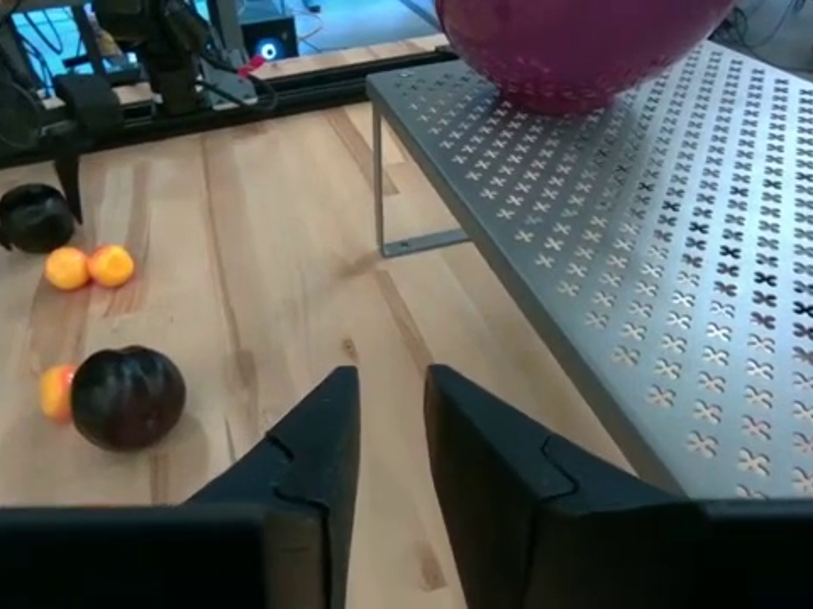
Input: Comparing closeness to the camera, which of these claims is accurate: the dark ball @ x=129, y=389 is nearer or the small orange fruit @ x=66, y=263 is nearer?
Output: the dark ball is nearer
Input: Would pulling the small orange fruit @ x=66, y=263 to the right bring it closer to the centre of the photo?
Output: yes
